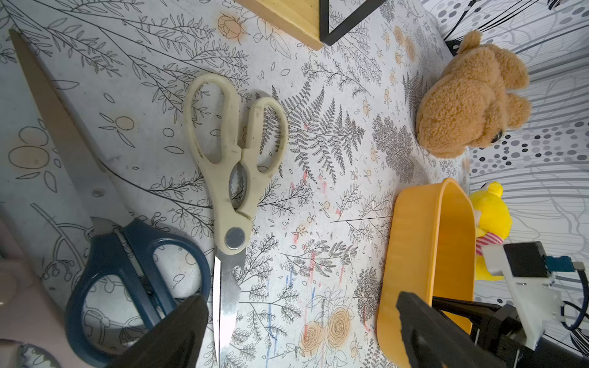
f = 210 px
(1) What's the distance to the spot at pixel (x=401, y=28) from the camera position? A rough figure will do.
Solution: about 14 inches
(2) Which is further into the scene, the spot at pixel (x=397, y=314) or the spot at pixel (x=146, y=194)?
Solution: the spot at pixel (x=397, y=314)
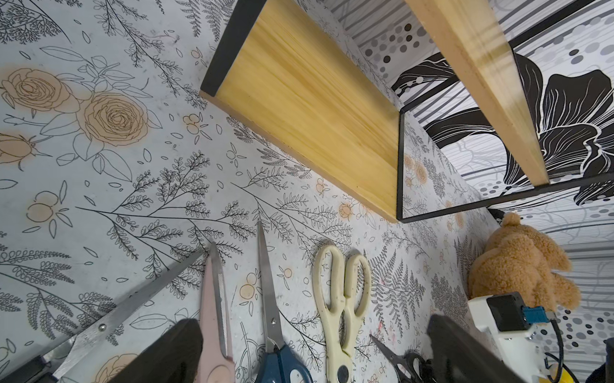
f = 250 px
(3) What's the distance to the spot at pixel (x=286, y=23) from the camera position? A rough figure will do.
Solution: about 12 inches
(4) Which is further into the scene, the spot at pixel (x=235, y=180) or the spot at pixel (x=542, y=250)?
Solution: the spot at pixel (x=542, y=250)
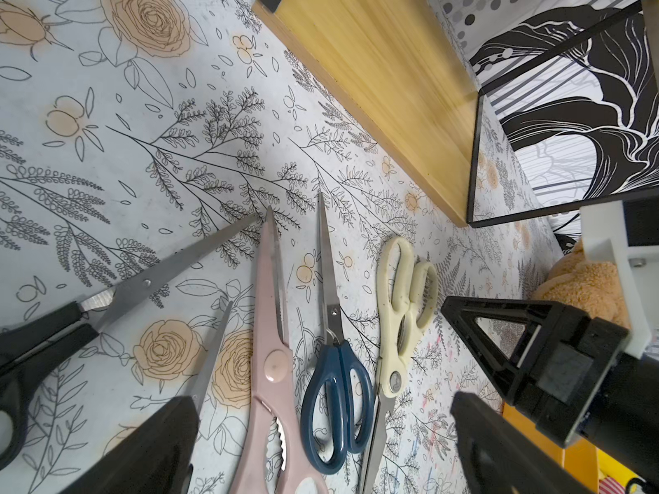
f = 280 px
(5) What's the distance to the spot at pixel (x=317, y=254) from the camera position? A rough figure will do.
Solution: about 8 inches
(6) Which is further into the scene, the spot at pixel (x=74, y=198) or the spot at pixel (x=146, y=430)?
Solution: the spot at pixel (x=74, y=198)
